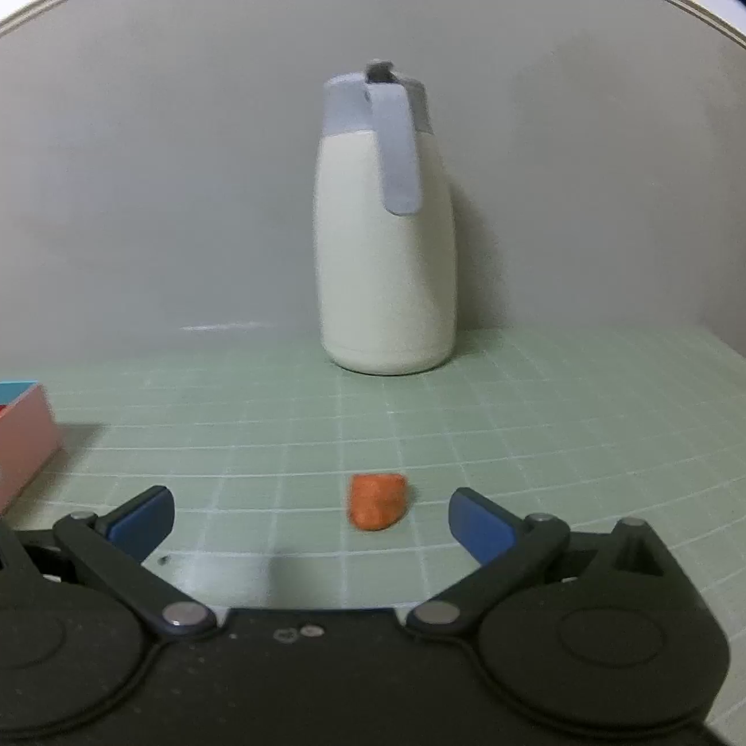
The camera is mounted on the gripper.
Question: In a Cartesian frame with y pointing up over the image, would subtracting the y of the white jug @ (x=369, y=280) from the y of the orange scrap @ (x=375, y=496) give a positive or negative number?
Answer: negative

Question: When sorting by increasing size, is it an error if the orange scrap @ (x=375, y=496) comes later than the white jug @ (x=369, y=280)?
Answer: yes

